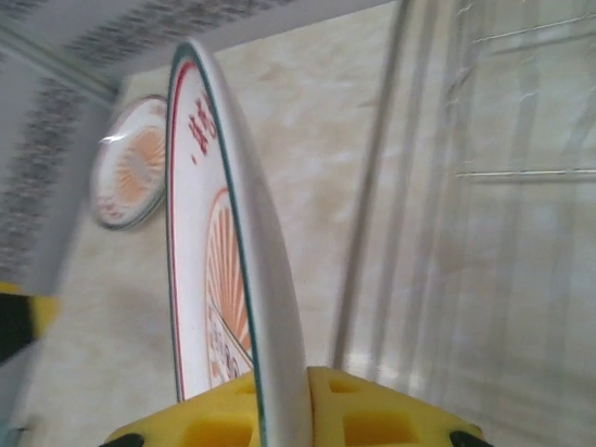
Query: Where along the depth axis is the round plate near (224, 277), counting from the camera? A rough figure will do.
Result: It's 16cm away.
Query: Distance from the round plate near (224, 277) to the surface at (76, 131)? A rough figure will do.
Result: About 71cm, straight-line.
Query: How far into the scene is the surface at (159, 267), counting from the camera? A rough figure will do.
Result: Somewhere near 52cm.
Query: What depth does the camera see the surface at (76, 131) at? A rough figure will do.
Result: 74cm, roughly.
